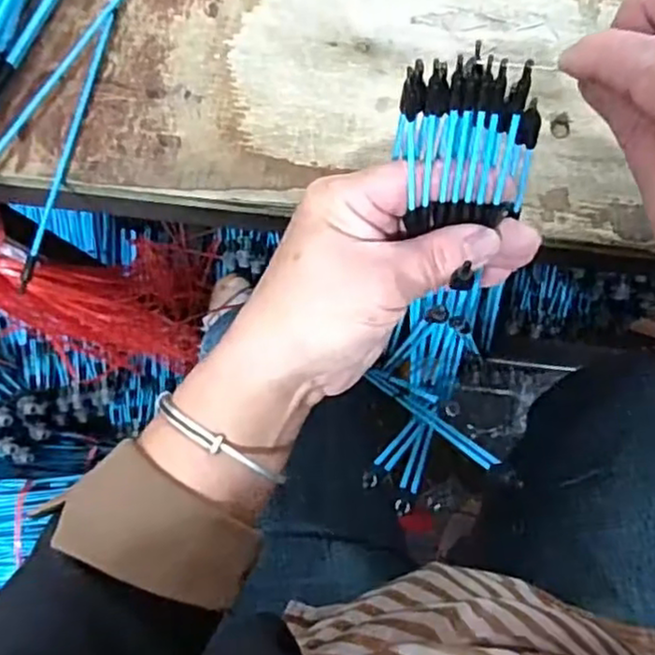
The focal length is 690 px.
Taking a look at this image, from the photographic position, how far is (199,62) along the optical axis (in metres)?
0.348

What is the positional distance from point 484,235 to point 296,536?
0.812ft

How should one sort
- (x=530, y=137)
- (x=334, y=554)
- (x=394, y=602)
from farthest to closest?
(x=334, y=554) → (x=394, y=602) → (x=530, y=137)

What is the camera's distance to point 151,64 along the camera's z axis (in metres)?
0.350

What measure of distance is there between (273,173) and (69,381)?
766mm

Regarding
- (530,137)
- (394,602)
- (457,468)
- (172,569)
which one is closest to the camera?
(530,137)

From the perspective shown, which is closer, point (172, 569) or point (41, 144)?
point (172, 569)

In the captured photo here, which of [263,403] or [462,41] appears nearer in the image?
[263,403]

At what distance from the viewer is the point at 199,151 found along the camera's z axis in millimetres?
340

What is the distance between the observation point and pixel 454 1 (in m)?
0.345

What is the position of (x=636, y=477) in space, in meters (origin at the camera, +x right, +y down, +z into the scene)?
(0.224, 0.107, 0.480)

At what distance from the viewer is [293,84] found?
0.344 m

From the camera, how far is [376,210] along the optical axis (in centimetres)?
26.3

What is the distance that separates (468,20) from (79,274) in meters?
0.381

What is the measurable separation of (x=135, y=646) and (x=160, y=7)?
0.296 meters

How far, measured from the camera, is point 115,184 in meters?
0.342

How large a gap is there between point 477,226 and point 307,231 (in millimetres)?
66

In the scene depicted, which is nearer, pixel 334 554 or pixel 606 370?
pixel 334 554

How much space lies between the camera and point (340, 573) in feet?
1.449

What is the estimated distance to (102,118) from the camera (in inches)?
13.65

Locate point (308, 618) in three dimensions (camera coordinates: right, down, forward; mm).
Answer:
(-9, 171, 419)

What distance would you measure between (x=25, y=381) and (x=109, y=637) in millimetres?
781

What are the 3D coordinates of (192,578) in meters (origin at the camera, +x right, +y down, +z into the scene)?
(-0.050, 0.095, 0.272)
